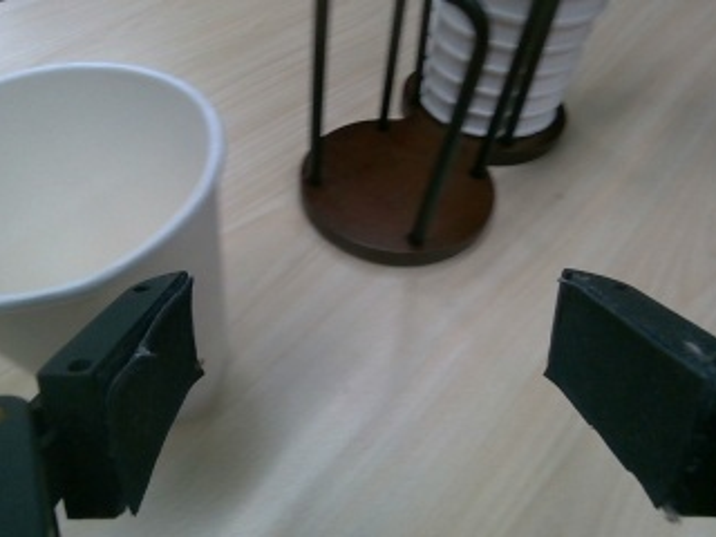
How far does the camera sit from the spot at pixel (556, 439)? 19.6 cm.
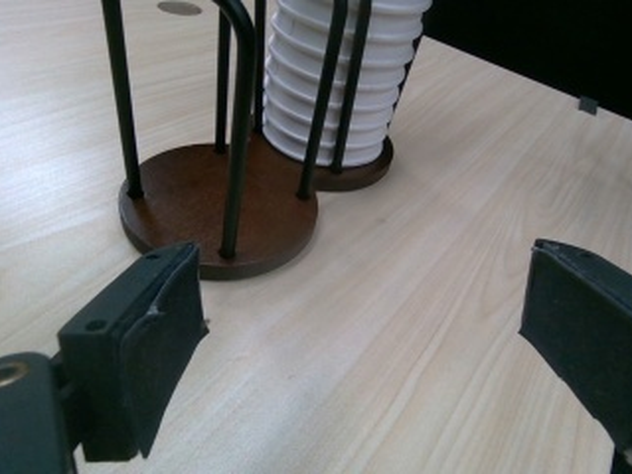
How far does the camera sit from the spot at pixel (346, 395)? 17.7 cm.
